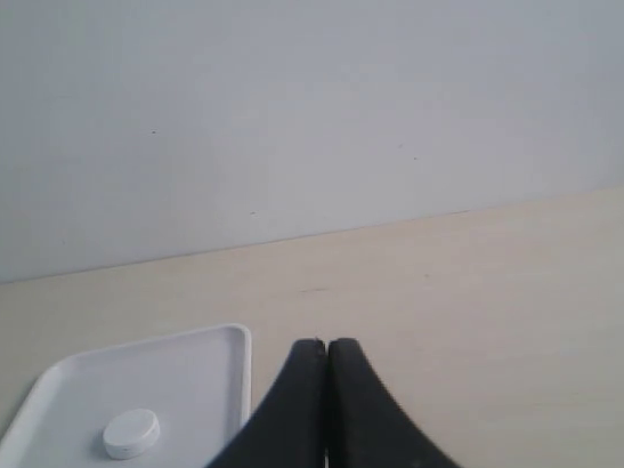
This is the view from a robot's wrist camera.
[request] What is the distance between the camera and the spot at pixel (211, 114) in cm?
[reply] 65.5 cm
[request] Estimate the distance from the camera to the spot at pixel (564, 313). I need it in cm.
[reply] 49.1 cm
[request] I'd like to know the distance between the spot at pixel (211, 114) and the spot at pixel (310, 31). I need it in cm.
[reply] 14.8 cm
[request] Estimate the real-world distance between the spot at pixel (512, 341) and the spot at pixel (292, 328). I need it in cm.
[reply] 19.8 cm
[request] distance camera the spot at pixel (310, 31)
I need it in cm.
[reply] 60.8 cm
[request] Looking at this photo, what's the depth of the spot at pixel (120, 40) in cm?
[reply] 61.4 cm
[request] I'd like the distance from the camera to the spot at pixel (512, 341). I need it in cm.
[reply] 46.7 cm
